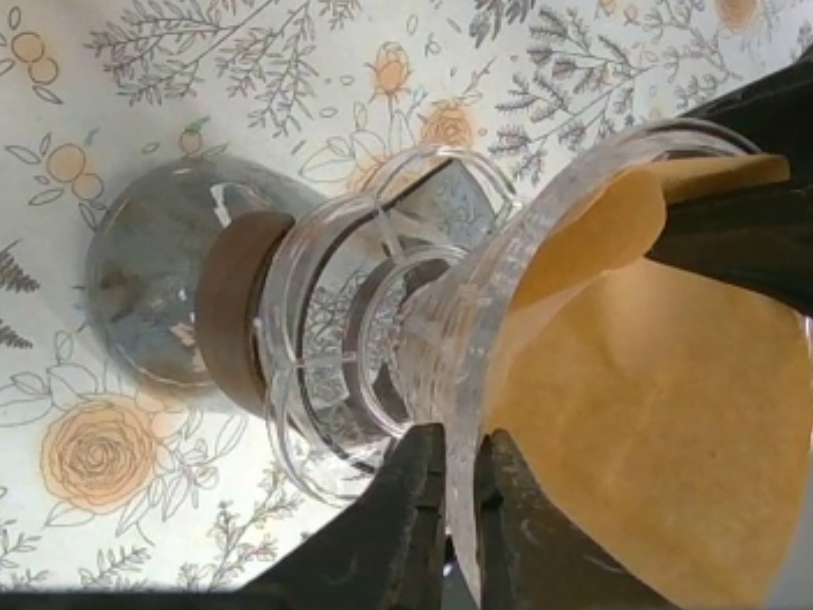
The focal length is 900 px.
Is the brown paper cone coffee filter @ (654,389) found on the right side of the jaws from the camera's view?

yes

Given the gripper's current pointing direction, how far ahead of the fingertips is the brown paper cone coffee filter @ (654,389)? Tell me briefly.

Roughly 3.3 centimeters ahead of the tips.

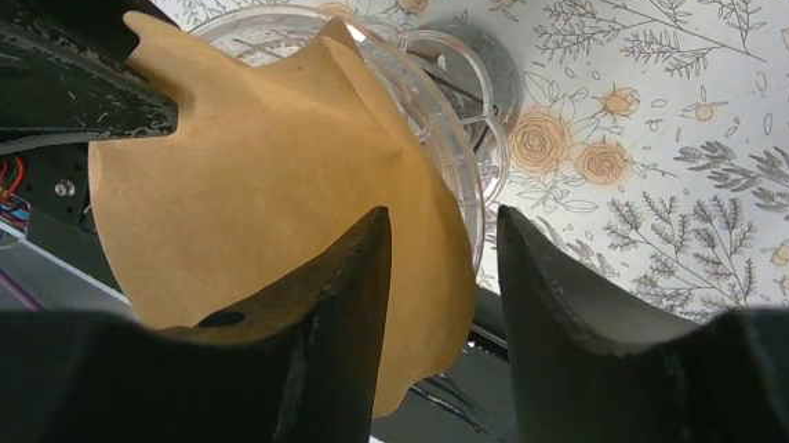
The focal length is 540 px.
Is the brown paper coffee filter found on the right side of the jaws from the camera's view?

no

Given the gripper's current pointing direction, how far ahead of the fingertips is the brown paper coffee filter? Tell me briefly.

Roughly 2.0 centimeters ahead of the tips.

